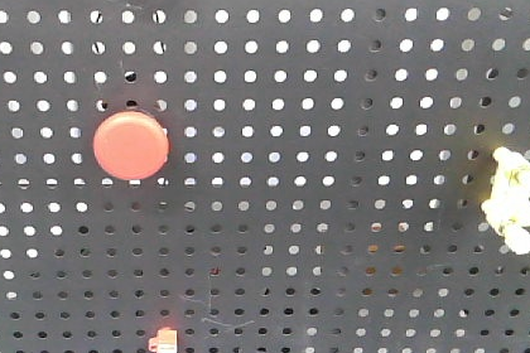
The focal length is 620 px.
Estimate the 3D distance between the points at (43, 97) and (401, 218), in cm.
21.8
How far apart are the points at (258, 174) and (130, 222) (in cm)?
8.0
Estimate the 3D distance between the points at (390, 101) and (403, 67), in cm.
1.9
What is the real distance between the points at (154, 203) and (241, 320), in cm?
10.2
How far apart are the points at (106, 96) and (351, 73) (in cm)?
13.0
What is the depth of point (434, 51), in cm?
32.3
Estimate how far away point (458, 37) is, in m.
0.32
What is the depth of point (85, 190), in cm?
35.8
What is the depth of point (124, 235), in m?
0.37
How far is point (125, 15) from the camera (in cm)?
31.3
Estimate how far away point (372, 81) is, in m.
0.33
